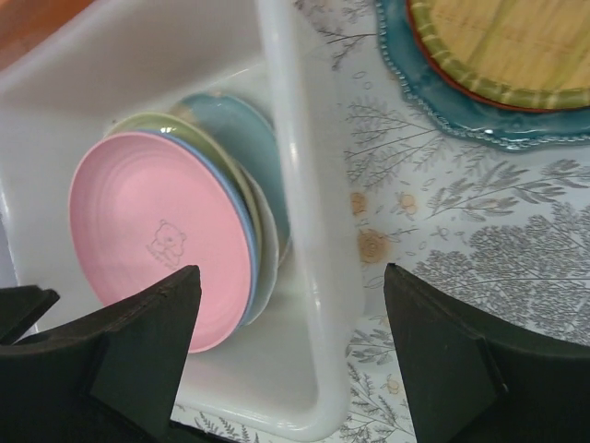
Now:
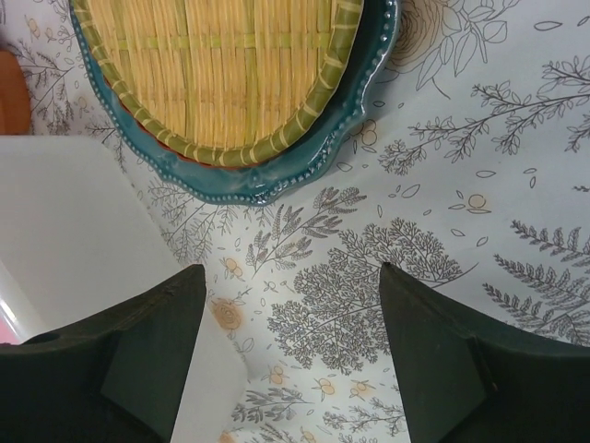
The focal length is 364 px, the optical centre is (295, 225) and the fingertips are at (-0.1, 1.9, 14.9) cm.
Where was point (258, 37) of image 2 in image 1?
out of view
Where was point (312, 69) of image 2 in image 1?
out of view
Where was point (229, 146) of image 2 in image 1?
[519, 86]
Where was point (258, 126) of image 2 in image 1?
[569, 77]
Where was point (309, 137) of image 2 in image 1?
out of view
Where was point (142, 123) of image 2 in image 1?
[423, 37]
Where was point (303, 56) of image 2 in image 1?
out of view
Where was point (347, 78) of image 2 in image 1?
out of view
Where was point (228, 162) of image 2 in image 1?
[512, 100]
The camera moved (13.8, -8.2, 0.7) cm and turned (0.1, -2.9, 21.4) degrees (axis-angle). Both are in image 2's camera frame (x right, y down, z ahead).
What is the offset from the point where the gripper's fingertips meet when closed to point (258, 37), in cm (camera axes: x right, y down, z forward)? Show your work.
In image 1: out of view, so can't triangulate
Depth by eye: about 16.7 cm
Right of the camera = (x - centre x) * depth / focal length = (258 - 295) * 16.7 / 364 = -1.7 cm
Down from the camera = (y - centre y) * depth / focal length = (37 - 225) * 16.7 / 364 = -8.6 cm
From the fingertips = (right, down, depth) - fingertips = (-1.7, -8.6, 16.7) - (-0.1, 1.9, 14.9) = (-1.6, -10.5, 1.8) cm
Would the fingertips close on that exact spot? no
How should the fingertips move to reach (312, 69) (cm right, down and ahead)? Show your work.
In image 1: out of view, so can't triangulate
Depth by eye: about 15.3 cm
Right of the camera = (x - centre x) * depth / focal length = (312 - 295) * 15.3 / 364 = 0.7 cm
Down from the camera = (y - centre y) * depth / focal length = (69 - 225) * 15.3 / 364 = -6.6 cm
From the fingertips = (right, down, depth) - fingertips = (0.7, -6.6, 15.3) - (-0.1, 1.9, 14.9) = (0.8, -8.5, 0.4) cm
Would the fingertips close on that exact spot? no
